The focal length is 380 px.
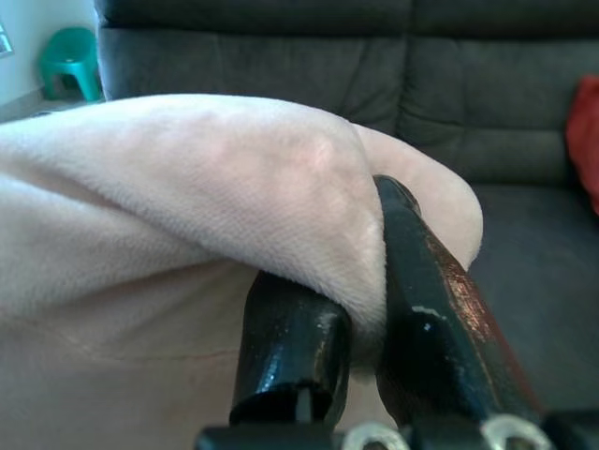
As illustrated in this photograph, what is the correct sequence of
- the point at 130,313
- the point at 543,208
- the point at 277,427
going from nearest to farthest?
1. the point at 277,427
2. the point at 130,313
3. the point at 543,208

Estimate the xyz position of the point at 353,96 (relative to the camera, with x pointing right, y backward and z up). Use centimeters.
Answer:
(13.1, -85.2, 27.2)

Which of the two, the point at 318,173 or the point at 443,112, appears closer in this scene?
the point at 318,173

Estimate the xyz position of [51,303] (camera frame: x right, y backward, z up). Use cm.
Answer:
(-4.7, -7.2, -1.7)

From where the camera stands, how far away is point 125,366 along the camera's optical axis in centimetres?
8.5

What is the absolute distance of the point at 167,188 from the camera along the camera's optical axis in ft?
0.20

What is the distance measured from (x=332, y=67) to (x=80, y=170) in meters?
0.84

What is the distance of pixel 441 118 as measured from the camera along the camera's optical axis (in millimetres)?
863

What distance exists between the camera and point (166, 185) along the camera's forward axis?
61 millimetres

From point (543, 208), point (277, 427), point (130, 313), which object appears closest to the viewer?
point (277, 427)

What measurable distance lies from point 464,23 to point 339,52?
0.28m

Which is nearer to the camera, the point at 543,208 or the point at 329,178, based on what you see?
the point at 329,178

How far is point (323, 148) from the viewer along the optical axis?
6.7 cm

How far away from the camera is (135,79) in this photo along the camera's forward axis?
840mm

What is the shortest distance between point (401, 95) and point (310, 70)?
21.7 centimetres

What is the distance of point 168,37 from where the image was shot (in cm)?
83.3

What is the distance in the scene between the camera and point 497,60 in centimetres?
83.0

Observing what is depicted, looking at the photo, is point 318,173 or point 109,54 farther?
point 109,54

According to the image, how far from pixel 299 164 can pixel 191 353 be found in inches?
2.11

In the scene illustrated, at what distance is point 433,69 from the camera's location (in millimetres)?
842

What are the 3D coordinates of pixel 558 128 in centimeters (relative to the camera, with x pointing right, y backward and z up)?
(60.6, -86.0, 20.1)

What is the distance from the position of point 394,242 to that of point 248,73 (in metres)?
0.84

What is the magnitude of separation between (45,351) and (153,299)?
25mm
